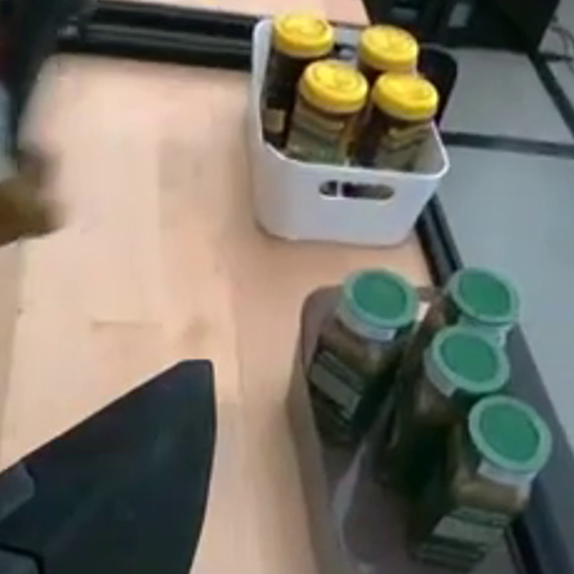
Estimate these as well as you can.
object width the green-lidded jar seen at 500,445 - 1.8 inches.
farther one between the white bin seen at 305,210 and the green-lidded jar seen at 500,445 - The white bin.
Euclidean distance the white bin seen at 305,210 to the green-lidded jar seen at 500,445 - 10.3 inches.
